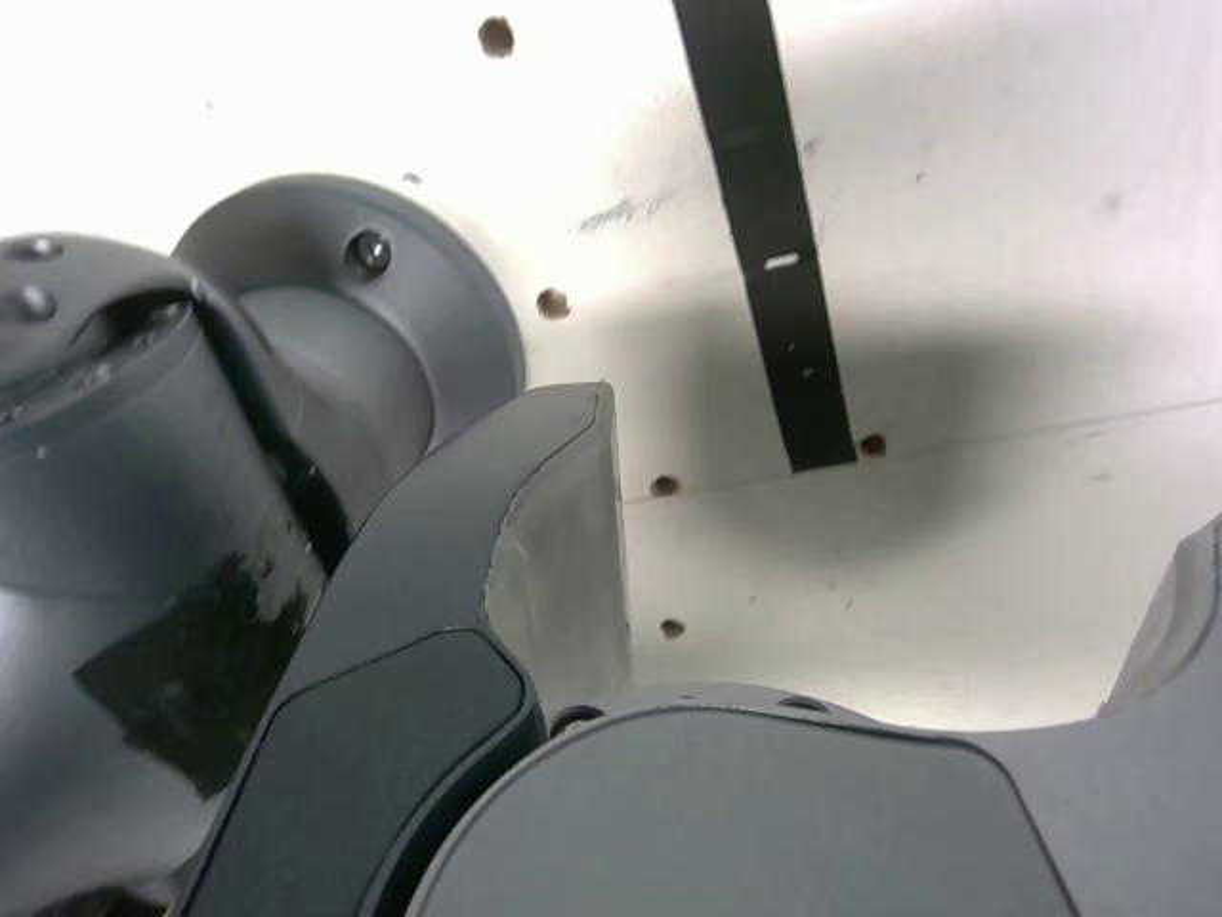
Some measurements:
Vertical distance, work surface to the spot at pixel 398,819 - 163 mm
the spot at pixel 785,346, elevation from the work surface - 0 mm
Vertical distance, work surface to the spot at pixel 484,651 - 146 mm
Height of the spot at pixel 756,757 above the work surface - 158 mm
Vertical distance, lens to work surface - 192 mm
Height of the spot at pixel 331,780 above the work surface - 160 mm
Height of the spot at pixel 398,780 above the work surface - 160 mm
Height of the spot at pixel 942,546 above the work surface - 0 mm
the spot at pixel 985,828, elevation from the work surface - 163 mm
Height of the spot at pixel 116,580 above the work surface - 121 mm
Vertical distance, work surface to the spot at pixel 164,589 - 118 mm
